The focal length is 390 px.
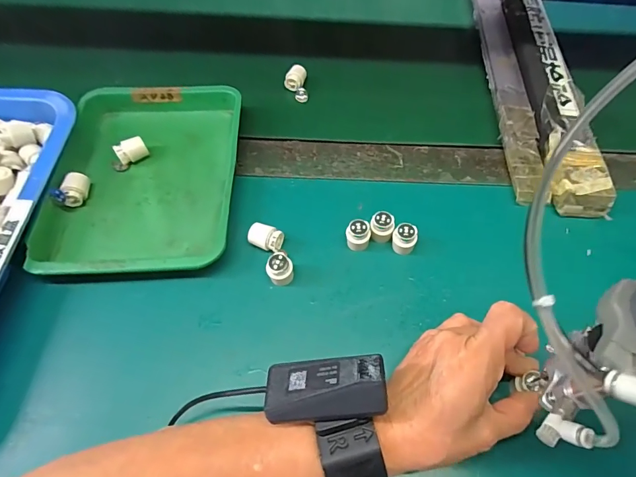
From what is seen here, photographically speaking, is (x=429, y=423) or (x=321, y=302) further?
(x=321, y=302)

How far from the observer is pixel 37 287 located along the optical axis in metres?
0.348

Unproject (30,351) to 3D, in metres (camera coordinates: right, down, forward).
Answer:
(-0.224, 0.088, 0.334)

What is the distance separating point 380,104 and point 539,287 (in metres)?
0.371

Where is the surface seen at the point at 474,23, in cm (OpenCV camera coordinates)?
(22.1, -30.3, 53.0)

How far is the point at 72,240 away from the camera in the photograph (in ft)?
1.239

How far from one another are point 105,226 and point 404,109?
1.120ft

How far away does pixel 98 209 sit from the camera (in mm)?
393

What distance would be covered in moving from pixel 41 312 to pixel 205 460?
20.9 cm

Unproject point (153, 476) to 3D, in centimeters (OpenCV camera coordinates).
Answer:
(-8.6, 12.6, 22.0)

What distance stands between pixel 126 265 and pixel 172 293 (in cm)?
4.1

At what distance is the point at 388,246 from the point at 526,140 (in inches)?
7.71

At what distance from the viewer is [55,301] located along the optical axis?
0.347 m

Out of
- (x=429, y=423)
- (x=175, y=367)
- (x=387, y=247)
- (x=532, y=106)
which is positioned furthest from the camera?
(x=532, y=106)

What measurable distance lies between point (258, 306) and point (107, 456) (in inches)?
5.52

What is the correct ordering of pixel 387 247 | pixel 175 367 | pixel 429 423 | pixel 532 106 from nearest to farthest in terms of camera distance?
pixel 429 423
pixel 175 367
pixel 387 247
pixel 532 106

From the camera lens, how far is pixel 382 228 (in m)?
0.341

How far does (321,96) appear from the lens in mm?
480

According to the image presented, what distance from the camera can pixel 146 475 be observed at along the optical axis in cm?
22.0

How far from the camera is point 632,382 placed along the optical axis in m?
0.120

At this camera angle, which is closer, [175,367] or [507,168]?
[175,367]

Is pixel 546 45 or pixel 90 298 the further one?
pixel 546 45

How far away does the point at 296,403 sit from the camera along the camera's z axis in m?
0.220
